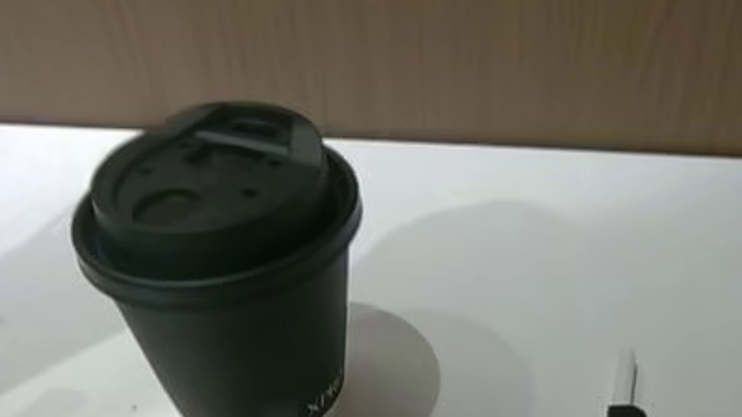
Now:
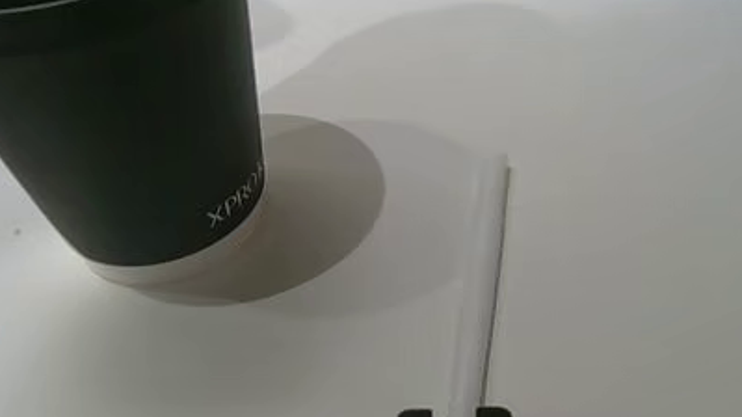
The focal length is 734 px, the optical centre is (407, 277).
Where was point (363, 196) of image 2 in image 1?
[423, 379]
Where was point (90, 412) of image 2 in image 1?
out of view
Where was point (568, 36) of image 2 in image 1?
[583, 233]
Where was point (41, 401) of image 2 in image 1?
out of view
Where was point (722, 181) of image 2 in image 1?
[720, 369]
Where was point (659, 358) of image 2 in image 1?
out of view
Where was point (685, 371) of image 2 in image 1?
out of view
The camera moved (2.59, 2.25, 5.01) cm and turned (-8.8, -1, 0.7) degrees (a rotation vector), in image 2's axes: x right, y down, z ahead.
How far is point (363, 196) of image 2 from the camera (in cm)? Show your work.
Match in image 1: (423, 379)
Lens distortion: small
Corrected for the turn = (423, 379) rotated by (8.8, 1, -0.7) degrees = (436, 265)
Parallax in x = 436 - 363 = 73 px
Pixels from centre = 436 - 407 = 29 px
Depth = (focal length * move right - pixels from centre * move ahead) / parallax = (734 * 2.59 - 29 * 5.01) / 73 = (1901.06 - 145.29) / 73 = 1755.77 / 73 = 24.1 cm
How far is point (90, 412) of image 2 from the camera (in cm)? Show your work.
Match in image 1: out of view, so can't triangulate
Depth by eye ~ 19.2 cm
